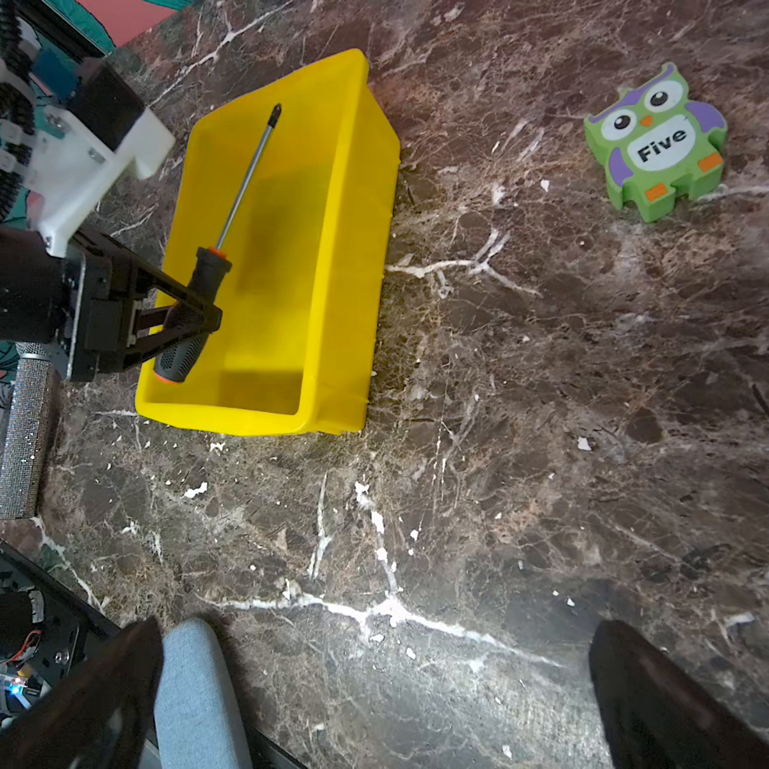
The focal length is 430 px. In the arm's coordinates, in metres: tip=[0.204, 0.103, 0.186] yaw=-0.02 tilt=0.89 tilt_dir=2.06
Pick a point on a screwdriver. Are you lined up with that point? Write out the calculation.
Screwdriver: at (179, 359)
Spot straight below the gripper: (530, 572)
Gap right in the image ~ -0.213 m
Gap up in the image ~ 0.132 m
Image right, in the arm's axes = (cos(yaw), sin(yaw)) = (cos(-0.02), sin(-0.02)) = (1.000, -0.020)
Image up, in the arm's axes = (-sin(yaw), cos(yaw)) = (0.020, 1.000)
Move = gap right * image right + gap up * image up = -0.213 * (1.000, -0.020) + 0.132 * (0.020, 1.000) = (-0.210, 0.136) m
Goal = tip + move = (0.204, 0.103) + (-0.210, 0.136) = (-0.006, 0.239) m
Length of the move = sqrt((-0.210)**2 + 0.136**2) = 0.250 m
Lined up (within 0.02 m)? 0.250 >= 0.02, so no
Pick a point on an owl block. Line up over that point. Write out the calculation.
Owl block: at (657, 137)
Spot straight below the gripper: (530, 572)
Gap right in the image ~ 0.092 m
Gap up in the image ~ 0.209 m
Image right, in the arm's axes = (cos(yaw), sin(yaw)) = (cos(-0.02), sin(-0.02)) = (1.000, -0.020)
Image up, in the arm's axes = (-sin(yaw), cos(yaw)) = (0.020, 1.000)
Move = gap right * image right + gap up * image up = 0.092 * (1.000, -0.020) + 0.209 * (0.020, 1.000) = (0.096, 0.207) m
Goal = tip + move = (0.204, 0.103) + (0.096, 0.207) = (0.300, 0.310) m
Length of the move = sqrt(0.096**2 + 0.207**2) = 0.228 m
Lined up before moving (within 0.02 m)? 0.228 >= 0.02, so no
